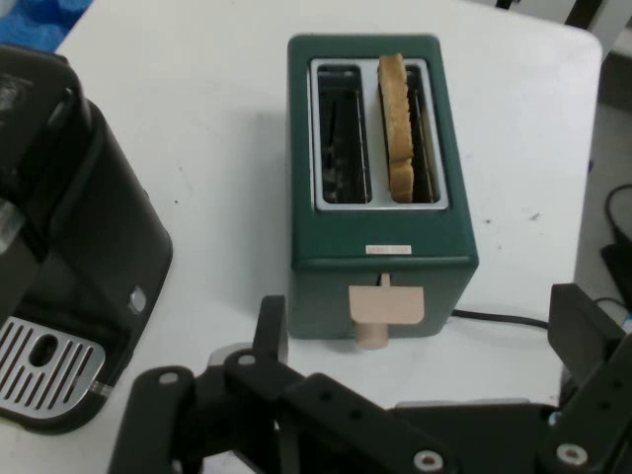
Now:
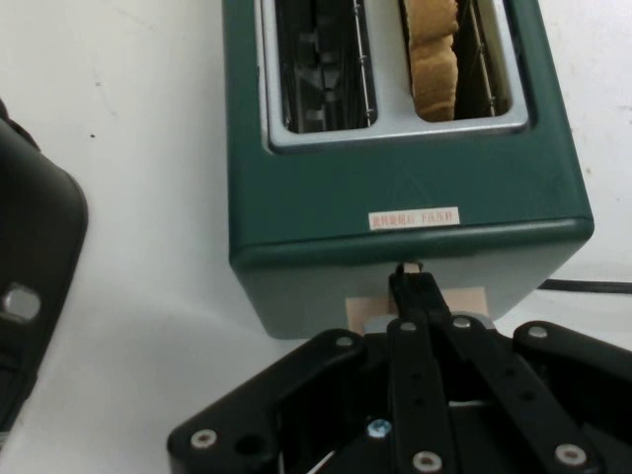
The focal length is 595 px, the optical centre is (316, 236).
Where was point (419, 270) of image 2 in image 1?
[389, 278]
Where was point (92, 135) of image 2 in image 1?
[176, 201]
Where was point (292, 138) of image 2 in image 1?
[327, 206]
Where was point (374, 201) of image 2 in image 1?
[368, 240]
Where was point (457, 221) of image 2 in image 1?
[410, 252]
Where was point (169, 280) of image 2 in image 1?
[224, 298]
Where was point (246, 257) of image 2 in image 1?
[301, 265]
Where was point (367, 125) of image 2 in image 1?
[365, 202]
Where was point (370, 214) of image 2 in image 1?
[366, 246]
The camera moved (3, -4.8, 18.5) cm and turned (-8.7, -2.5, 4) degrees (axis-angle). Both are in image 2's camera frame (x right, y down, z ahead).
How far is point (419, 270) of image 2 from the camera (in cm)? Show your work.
Match in image 1: (389, 278)
Lens distortion: small
Corrected for the turn = (389, 278) rotated by (8.7, 2.5, -4) degrees = (415, 181)
Parallax in y = 181 - 270 = -89 px
Pixels from centre = 181 - 236 = -55 px
Depth = (focal length * move down - pixels from centre * move ahead) / parallax = (595 * (-4.8) - (-55) * 18.5) / (-89) = (-2856 - (-1017.5)) / (-89) = -1838.5 / (-89) = 20.7 cm
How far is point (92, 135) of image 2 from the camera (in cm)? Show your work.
Match in image 1: (176, 201)
Lens distortion: small
Corrected for the turn = (176, 201) rotated by (8.7, 2.5, -4) degrees = (195, 119)
Parallax in x = 195 - 92 = 103 px
Pixels from centre = 195 - 316 = -121 px
Depth = (focal length * move right - pixels from centre * move ahead) / parallax = (595 * 3 - (-121) * 18.5) / 103 = (1785 - (-2238.5)) / 103 = 4023.5 / 103 = 39.1 cm
